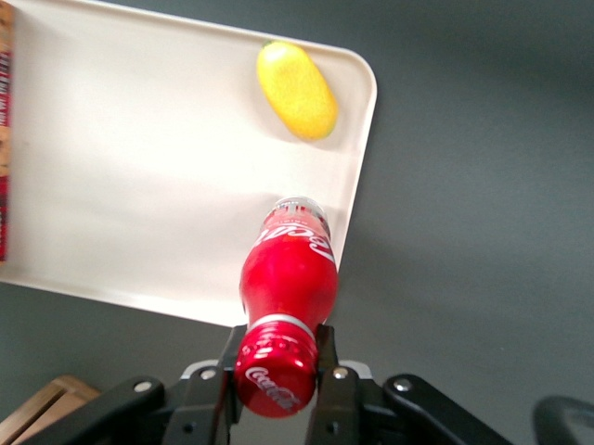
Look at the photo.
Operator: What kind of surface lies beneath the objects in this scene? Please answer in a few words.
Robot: A plain dark grey surface
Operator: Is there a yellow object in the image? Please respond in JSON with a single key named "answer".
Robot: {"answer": "yes"}
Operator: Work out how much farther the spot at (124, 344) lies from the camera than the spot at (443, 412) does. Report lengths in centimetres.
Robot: Approx. 28 centimeters
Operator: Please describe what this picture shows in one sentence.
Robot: A black robotic gripper holds a red Coca-Cola bottle over the edge of a white tray on which a yellow, mango-like fruit rests, with part of a red package visible at the left edge.
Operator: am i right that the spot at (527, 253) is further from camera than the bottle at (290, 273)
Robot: Yep
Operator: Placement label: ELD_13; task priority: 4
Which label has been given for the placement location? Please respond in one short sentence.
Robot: The placement label is ELD_13.
